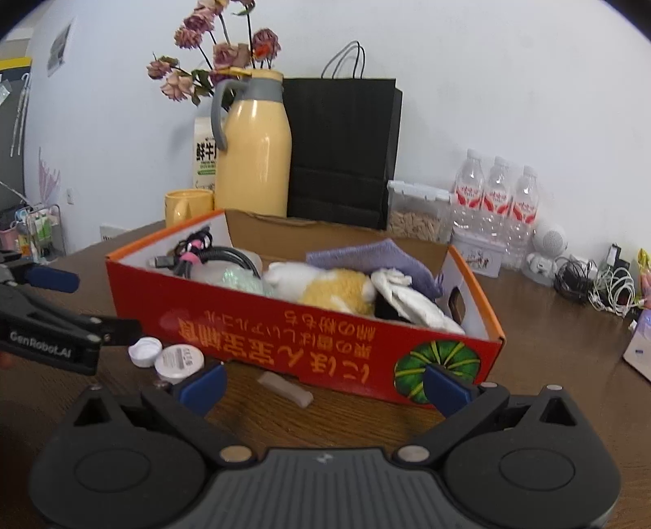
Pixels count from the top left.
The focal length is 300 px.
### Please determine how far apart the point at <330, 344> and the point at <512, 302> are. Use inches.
14.4 in

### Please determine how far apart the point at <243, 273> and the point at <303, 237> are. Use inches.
7.4 in

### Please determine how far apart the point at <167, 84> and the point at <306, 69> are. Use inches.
13.0 in

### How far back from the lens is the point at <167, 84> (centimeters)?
45.8 cm

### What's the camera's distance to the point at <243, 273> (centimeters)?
23.7 cm

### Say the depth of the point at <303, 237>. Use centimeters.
41.0 cm

